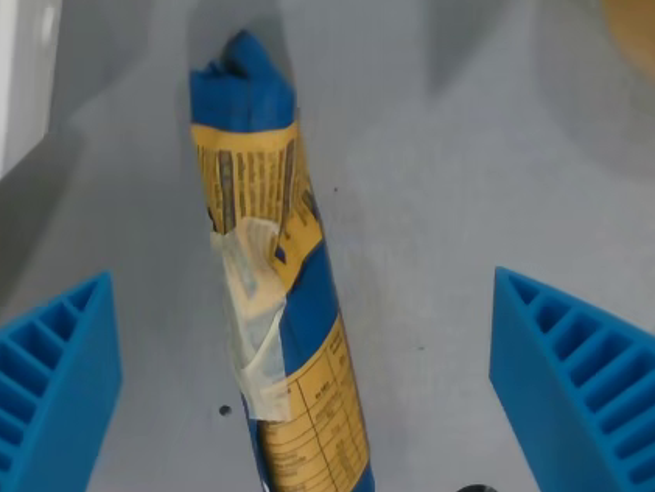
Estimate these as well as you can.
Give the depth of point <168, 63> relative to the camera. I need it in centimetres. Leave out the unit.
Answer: 24.4
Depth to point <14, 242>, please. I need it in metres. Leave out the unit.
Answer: 0.262
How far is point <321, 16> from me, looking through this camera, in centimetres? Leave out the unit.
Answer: 24.2
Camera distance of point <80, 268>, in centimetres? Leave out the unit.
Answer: 26.6
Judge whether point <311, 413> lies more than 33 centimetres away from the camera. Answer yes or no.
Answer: No.
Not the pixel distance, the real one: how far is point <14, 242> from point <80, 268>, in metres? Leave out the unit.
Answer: 0.019
